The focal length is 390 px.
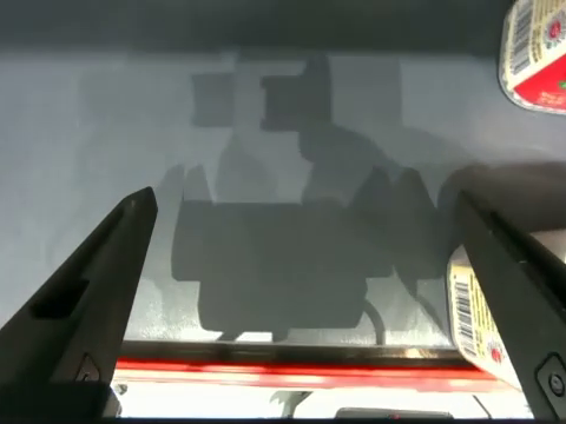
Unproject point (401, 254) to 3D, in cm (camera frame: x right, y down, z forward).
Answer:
(5.2, 1.9, 16.7)

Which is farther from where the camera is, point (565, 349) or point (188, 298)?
point (188, 298)

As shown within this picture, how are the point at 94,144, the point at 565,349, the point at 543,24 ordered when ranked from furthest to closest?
the point at 94,144
the point at 543,24
the point at 565,349

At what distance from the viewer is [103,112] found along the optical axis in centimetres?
17.3

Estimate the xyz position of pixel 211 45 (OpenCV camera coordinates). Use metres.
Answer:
(-0.033, -0.077, 0.178)

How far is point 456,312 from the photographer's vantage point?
0.520 ft

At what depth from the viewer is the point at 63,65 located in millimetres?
176

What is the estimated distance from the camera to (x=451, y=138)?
0.570ft

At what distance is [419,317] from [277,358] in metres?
0.063

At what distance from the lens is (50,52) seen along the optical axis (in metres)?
0.177

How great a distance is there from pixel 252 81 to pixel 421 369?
0.481 ft

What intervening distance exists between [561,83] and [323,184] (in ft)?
0.327

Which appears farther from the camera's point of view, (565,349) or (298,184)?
(298,184)

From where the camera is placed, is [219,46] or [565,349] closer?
[565,349]

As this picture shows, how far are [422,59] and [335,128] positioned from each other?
0.053 metres

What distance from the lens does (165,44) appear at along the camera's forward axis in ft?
0.584

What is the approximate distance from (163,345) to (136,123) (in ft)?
0.325

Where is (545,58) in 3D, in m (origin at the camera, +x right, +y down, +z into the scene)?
(0.100, -0.058, 0.147)

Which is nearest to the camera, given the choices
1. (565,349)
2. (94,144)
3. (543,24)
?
(565,349)

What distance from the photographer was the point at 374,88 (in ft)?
0.579

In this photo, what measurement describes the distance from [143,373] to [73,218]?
0.241ft

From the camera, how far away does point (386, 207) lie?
16.9 cm

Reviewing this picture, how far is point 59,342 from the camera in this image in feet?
0.230
